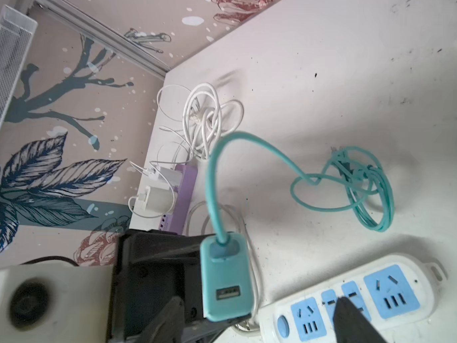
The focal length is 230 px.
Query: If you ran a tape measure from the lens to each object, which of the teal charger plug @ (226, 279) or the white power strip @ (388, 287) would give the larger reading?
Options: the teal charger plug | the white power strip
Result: the white power strip
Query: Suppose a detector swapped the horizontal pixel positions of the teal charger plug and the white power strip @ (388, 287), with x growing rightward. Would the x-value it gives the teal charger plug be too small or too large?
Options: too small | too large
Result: too large
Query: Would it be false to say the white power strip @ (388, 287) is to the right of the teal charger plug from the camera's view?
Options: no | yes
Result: no
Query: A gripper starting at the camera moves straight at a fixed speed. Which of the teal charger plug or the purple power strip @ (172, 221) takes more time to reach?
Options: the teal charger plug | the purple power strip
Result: the purple power strip
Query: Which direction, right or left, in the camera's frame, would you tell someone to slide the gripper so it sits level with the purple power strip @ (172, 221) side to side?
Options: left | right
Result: left
